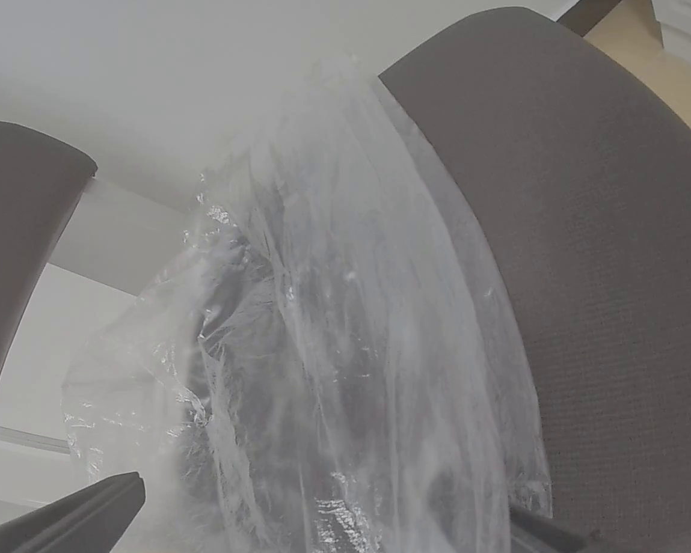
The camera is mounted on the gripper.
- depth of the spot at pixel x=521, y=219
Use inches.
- around 4.9 inches
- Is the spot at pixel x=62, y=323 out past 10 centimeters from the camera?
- yes
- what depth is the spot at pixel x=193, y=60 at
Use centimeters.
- around 42.8 centimeters
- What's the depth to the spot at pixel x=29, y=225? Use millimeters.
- around 199 millimeters
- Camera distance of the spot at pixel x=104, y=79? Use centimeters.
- around 37.7 centimeters
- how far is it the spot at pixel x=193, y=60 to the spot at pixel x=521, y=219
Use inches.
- around 21.7 inches
